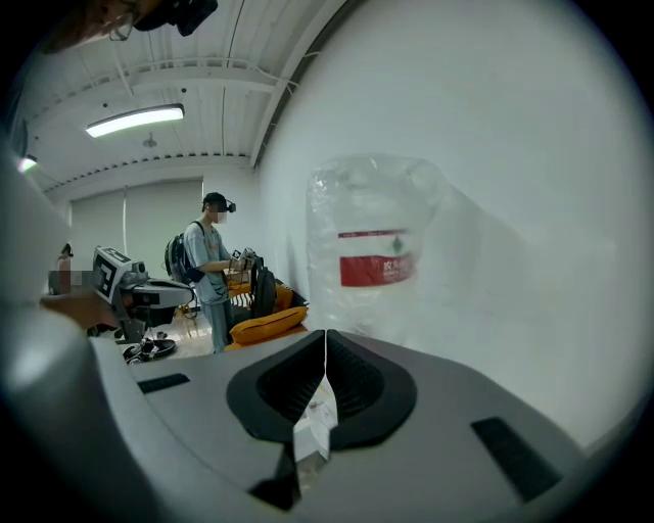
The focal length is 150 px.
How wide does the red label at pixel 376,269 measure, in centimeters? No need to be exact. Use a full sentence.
A gripper closing on the red label at pixel 376,269 needs an opening of about 5 centimeters.
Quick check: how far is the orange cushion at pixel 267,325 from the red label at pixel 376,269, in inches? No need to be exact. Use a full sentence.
The red label at pixel 376,269 lies at a distance from the orange cushion at pixel 267,325 of about 34 inches.
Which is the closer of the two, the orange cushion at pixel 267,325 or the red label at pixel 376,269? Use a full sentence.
Between the orange cushion at pixel 267,325 and the red label at pixel 376,269, the one that comes first in depth is the red label.
